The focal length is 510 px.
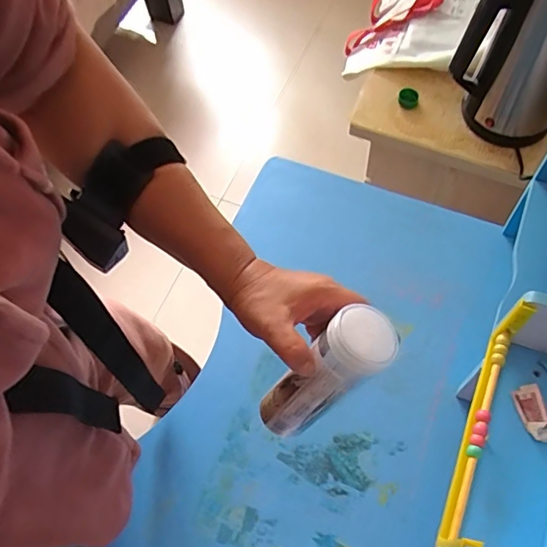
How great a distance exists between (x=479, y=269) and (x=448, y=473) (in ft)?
1.075

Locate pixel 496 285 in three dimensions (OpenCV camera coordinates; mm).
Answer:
(344, 20, 751)

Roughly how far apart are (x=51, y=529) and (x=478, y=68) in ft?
2.982

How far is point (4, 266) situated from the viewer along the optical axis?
0.259 m

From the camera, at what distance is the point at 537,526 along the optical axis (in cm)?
44.1

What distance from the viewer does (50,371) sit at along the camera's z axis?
377 mm

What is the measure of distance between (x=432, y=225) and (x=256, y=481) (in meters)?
0.480

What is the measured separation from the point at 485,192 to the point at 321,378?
71.7 centimetres

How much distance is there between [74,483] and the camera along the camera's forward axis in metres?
0.434

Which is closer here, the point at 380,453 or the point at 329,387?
the point at 329,387

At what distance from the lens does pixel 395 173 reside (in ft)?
3.437

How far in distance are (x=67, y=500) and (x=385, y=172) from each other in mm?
851

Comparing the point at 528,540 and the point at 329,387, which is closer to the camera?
the point at 329,387

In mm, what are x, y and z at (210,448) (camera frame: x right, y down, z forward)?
(-79, 229, 647)

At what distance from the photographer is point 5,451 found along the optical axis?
285 mm

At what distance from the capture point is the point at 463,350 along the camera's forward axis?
0.701 m

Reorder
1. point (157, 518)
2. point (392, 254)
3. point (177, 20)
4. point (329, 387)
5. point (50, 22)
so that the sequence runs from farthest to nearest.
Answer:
point (177, 20)
point (392, 254)
point (157, 518)
point (329, 387)
point (50, 22)

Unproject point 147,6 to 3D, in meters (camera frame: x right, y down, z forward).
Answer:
(-0.510, -1.101, 2.386)

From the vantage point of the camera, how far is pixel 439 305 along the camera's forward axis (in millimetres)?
771

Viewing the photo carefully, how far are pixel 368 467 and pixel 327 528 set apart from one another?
3.57 inches

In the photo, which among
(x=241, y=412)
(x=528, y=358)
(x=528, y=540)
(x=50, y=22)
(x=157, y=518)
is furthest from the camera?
(x=241, y=412)

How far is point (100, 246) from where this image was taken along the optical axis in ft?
1.367
